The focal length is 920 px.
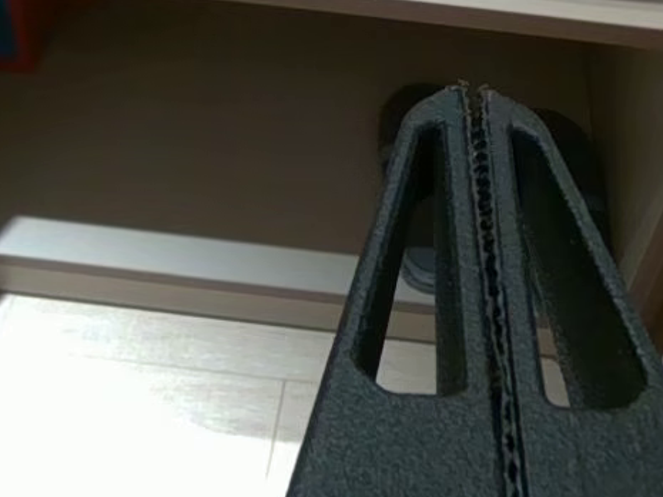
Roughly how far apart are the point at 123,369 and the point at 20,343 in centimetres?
10.6

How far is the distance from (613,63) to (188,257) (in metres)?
0.478

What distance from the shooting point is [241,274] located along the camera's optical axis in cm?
91.6

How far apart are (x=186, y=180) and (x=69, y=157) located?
0.426ft

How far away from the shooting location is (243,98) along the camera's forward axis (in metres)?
1.046

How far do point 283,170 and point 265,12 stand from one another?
0.252 meters

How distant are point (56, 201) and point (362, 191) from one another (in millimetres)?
317

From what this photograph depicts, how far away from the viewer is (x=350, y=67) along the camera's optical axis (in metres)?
1.075

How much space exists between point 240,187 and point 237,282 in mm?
117

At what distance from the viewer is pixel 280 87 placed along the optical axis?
1056 mm

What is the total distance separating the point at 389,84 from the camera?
41.80 inches

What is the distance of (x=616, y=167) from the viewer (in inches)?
34.82

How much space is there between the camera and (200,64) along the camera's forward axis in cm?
107.3

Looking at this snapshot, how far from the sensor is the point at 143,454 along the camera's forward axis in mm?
860

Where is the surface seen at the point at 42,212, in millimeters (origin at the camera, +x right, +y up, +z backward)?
(-296, 37, -951)

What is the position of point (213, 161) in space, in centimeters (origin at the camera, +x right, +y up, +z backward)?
(-12.9, 9.4, -99.5)

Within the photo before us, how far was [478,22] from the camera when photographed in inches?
24.36

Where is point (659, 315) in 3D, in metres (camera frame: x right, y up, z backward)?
(0.313, -0.064, -0.874)
